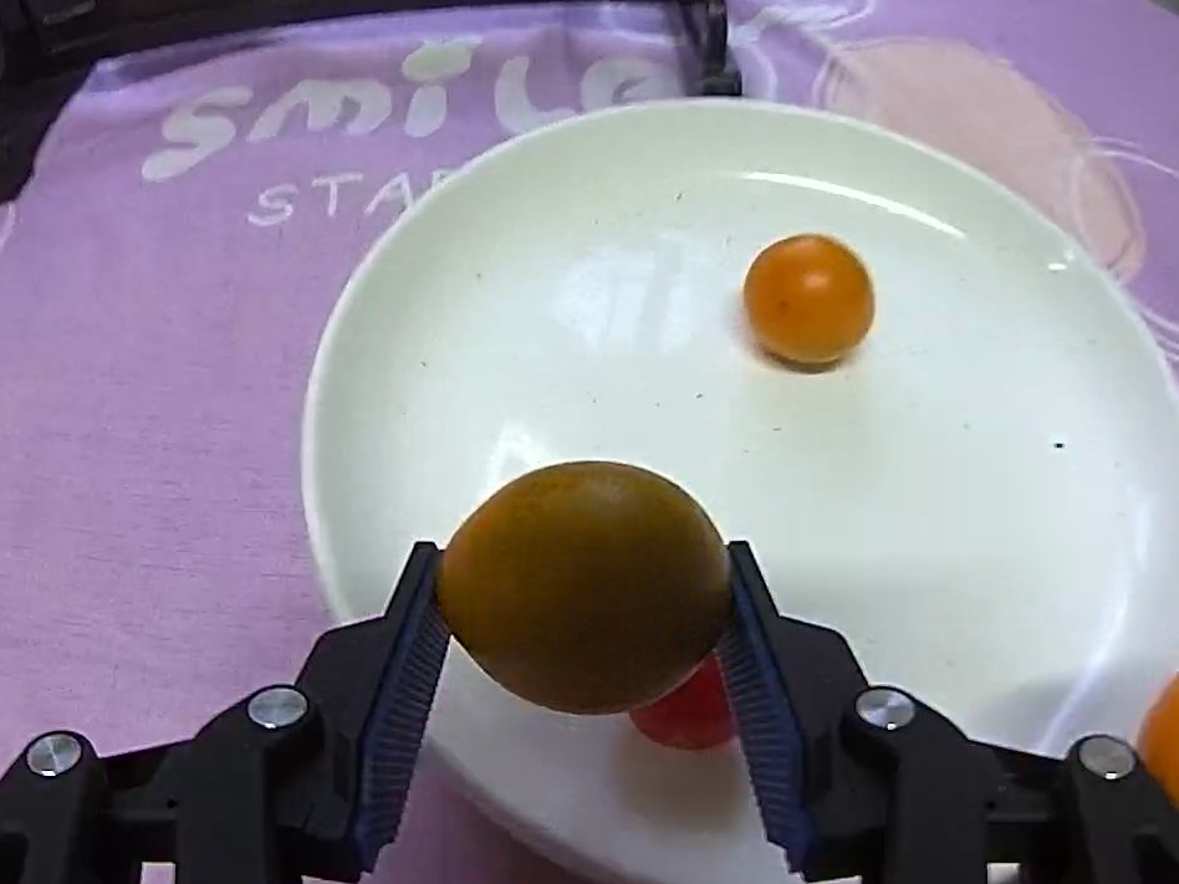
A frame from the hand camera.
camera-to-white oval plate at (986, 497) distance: 20.1 cm
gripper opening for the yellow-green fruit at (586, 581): 3.7 cm
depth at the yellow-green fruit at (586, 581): 9.5 cm
